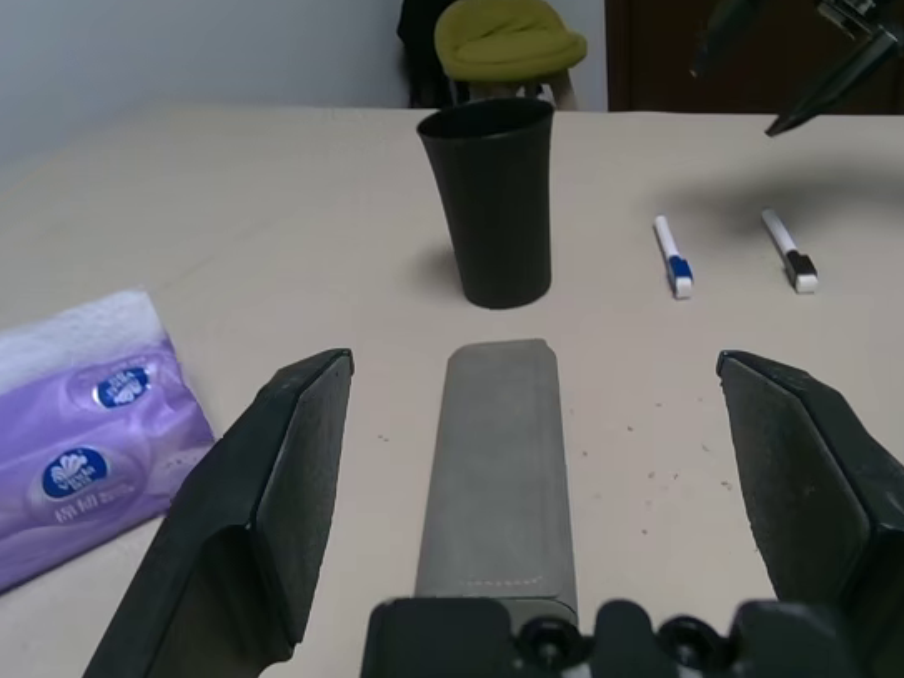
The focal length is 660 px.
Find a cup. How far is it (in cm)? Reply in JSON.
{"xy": [486, 147], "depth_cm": 35.1}
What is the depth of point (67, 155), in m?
0.957
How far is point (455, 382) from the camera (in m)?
0.322
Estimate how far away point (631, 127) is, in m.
0.699
